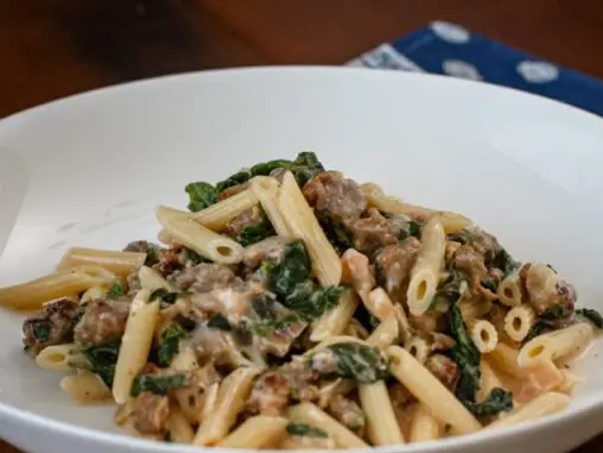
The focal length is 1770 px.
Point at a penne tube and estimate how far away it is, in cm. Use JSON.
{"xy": [134, 344], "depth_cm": 63.3}
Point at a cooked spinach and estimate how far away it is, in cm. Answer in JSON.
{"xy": [464, 357], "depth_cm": 65.0}
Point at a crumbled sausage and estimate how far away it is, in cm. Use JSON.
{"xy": [205, 277], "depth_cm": 65.4}
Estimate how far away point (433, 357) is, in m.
0.640
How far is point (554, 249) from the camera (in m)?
0.751
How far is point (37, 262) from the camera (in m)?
0.750
